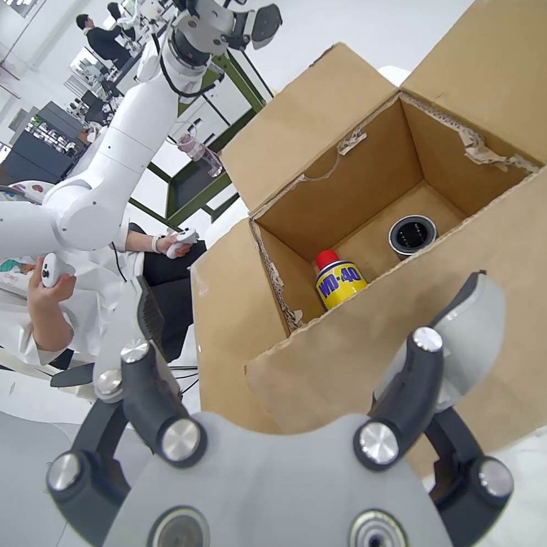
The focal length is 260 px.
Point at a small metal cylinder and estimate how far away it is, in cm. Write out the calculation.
Location: (412, 234)
Endpoints: (390, 245), (433, 222)
Size in pixels = √((433 - 390)² + (245 - 222)²) = 49 px
Real size ≈ 5.3 cm
Distance = focal length · real size / size in pixels = 260 · 5.3 / 49 = 28.1 cm
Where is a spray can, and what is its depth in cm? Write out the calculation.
Location: (339, 280)
Endpoints: (315, 287), (353, 263)
Size in pixels = √((353 - 315)² + (287 - 263)²) = 45 px
Real size ≈ 5.9 cm
Distance = focal length · real size / size in pixels = 260 · 5.9 / 45 = 34.1 cm
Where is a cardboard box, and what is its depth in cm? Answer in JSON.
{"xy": [525, 81], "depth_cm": 18.5}
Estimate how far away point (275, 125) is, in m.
0.34
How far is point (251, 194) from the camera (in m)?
0.35
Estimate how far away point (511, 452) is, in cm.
22.8
